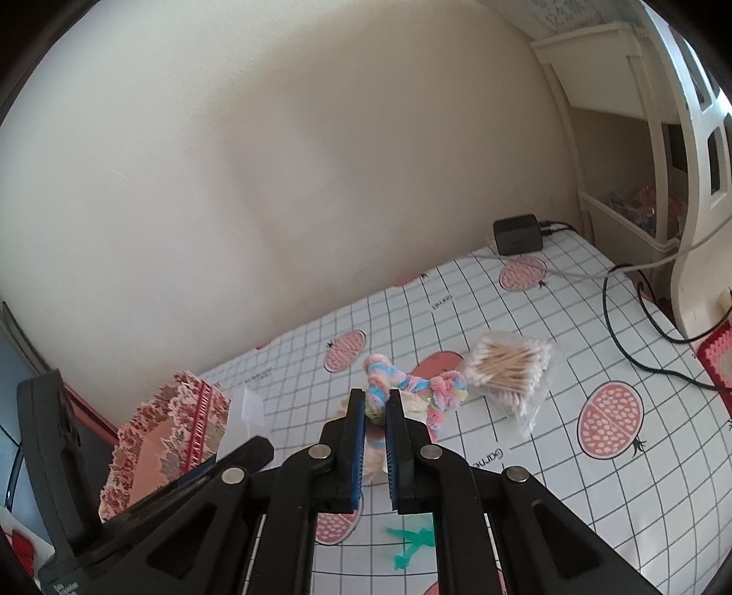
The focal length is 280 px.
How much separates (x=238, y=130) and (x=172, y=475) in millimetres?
469

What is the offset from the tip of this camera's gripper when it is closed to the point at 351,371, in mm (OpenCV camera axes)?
(-25, 25, 225)

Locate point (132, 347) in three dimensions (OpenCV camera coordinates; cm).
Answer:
(-72.1, 7.4, 62.3)

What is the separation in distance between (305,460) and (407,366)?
9.64 inches

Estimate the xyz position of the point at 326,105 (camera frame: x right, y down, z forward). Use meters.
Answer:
(-0.064, -0.315, 0.313)

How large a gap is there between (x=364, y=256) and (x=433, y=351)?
233 mm

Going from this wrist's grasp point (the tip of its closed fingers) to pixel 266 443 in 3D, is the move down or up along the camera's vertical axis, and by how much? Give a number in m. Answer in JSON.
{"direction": "down", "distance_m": 0.039}

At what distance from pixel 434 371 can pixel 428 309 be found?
10.1 centimetres

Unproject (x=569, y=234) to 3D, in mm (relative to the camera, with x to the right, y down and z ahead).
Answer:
(289, -129, 320)

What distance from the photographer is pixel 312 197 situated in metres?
0.41

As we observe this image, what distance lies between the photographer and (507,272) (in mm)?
337

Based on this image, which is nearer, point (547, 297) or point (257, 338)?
point (547, 297)

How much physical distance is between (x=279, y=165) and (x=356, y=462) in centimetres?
43.1

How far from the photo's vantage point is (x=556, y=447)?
0.17 m

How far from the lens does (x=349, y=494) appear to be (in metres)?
0.07

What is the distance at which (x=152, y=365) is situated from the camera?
667 mm

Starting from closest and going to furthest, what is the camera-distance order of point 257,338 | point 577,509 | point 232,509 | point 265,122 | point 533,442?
point 232,509
point 577,509
point 533,442
point 265,122
point 257,338

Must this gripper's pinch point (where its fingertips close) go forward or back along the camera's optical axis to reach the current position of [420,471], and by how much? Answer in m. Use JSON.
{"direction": "back", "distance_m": 0.055}

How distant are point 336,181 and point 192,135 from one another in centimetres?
26.8

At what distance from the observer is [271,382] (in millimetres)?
419

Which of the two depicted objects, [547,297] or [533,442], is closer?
[533,442]

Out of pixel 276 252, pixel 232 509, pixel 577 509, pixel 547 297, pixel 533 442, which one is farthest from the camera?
pixel 276 252

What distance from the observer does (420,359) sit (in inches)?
12.28

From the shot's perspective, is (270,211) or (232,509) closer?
(232,509)

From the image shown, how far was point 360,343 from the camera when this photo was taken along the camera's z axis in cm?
38.2

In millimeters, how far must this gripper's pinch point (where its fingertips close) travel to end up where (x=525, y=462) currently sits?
150

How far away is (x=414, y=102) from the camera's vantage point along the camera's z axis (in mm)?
311
